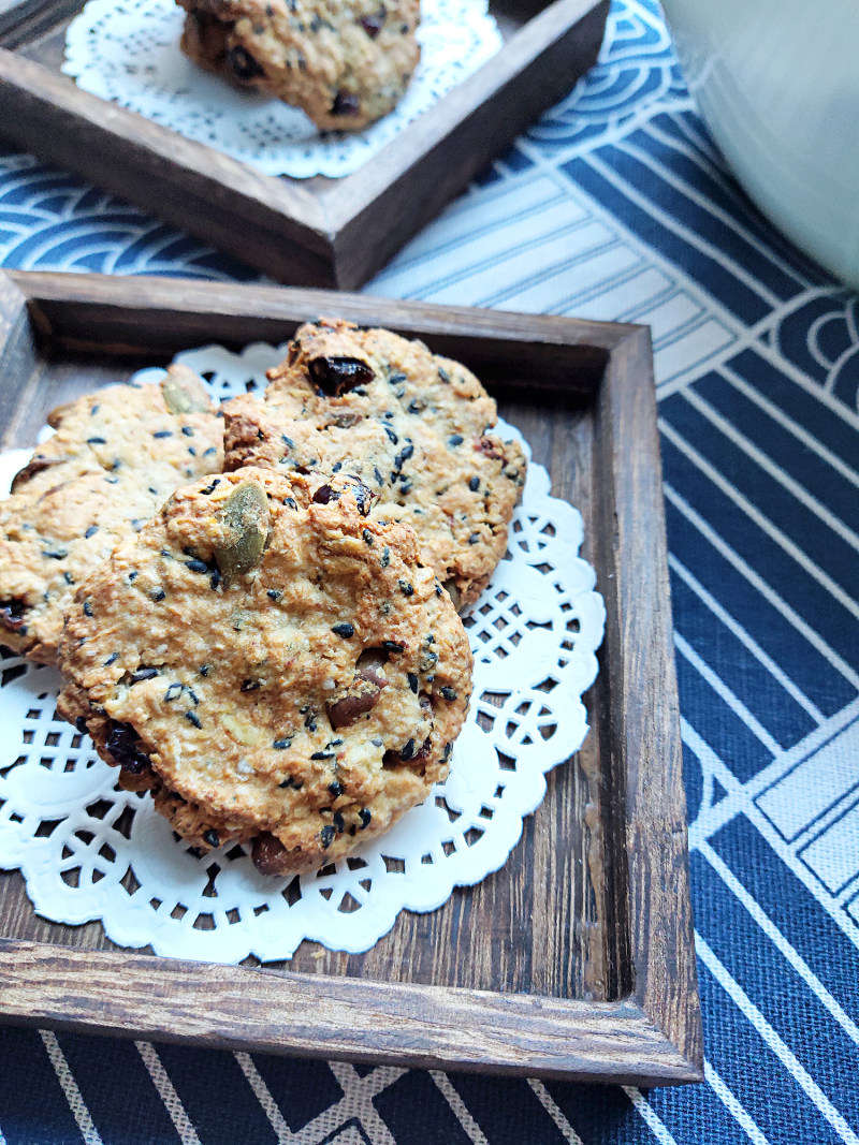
How wide does the cookie golden crust at (x=268, y=668) measure?
1) 6.3cm
2) 3.0cm
3) 13.1cm
4) 27.2cm
=> 1) 6.3cm
How far does the cookie golden crust at (x=268, y=668) lie from the point of view of this shot?
1) 20.0cm
2) 42.5cm
=> 1) 20.0cm
